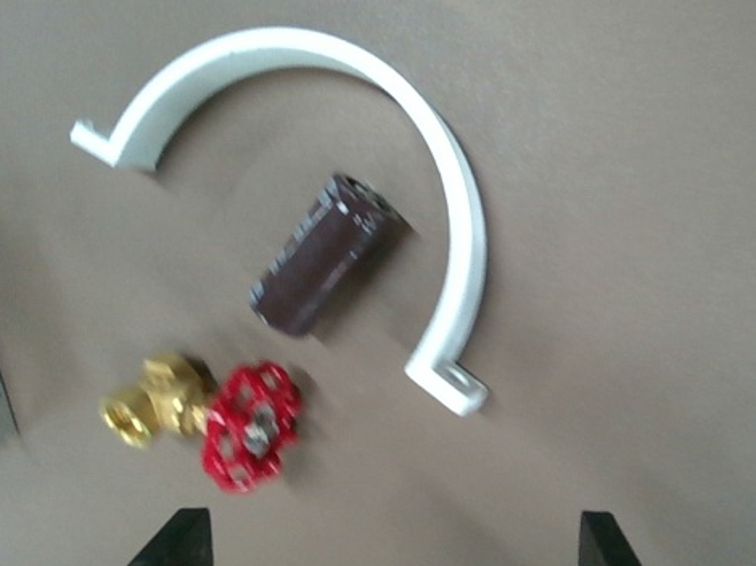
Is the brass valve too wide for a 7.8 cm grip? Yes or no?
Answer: No
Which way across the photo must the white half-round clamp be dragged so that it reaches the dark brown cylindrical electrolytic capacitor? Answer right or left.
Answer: right
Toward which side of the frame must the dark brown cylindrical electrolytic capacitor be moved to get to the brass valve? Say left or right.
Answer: left
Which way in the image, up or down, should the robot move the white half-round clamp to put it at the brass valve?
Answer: down
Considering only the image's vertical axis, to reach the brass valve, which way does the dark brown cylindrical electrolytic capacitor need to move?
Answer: down
